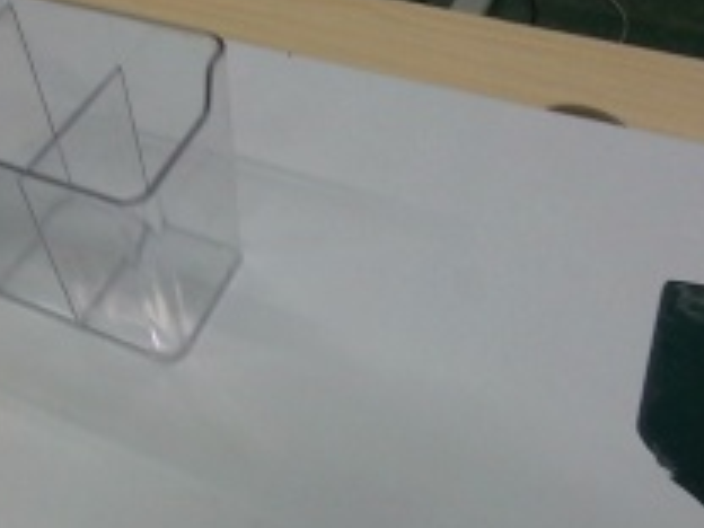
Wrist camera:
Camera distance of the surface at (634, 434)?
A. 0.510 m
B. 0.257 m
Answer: B.
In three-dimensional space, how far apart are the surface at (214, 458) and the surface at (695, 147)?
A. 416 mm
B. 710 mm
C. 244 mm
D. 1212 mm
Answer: C.
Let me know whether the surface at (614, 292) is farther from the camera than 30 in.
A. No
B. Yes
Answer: A.
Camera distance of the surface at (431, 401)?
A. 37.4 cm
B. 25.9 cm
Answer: B.
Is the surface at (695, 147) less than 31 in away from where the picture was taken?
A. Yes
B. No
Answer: A.
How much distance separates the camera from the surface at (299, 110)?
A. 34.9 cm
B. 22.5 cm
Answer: A.
